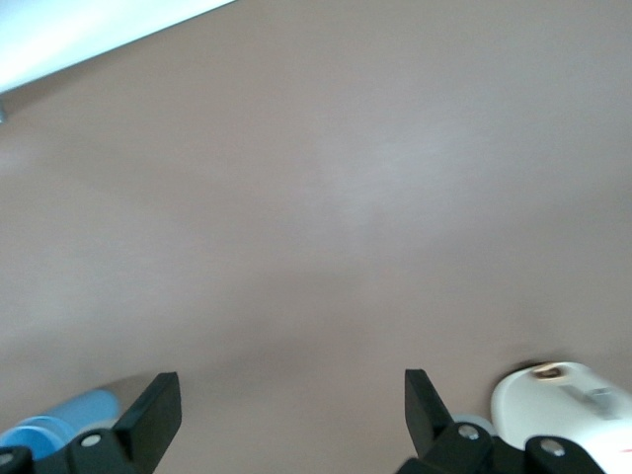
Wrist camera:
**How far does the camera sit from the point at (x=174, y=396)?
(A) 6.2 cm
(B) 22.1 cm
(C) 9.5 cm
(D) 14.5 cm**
D

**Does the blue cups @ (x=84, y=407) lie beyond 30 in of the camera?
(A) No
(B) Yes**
A

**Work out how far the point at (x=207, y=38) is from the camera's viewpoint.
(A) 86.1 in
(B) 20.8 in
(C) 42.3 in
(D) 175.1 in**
B

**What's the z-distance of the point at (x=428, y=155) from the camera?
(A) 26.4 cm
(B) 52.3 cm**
B

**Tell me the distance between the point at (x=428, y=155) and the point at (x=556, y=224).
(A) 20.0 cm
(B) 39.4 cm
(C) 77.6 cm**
A

